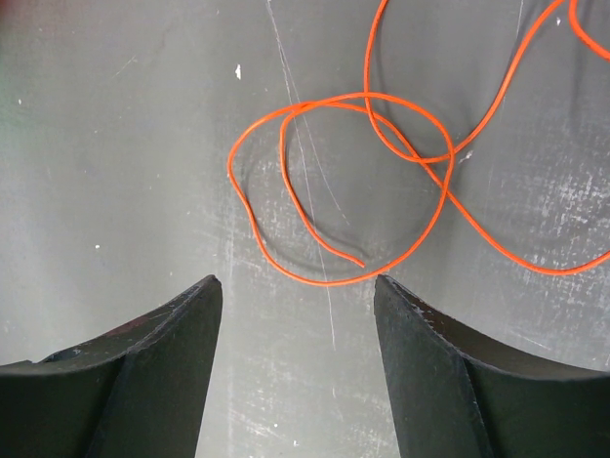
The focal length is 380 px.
distance from camera to the spot at 548,113:
0.143m
line length the spot at 125,277 to the spot at 548,113:
0.256m
the spot at 125,277 camera distance:
0.260m
the spot at 581,151 vs the spot at 101,186 closest:
the spot at 581,151
the spot at 448,245 distance from lens:
0.171m
depth at the spot at 43,225:
0.279m
est. distance the spot at 581,151 to the spot at 448,245:
0.061m
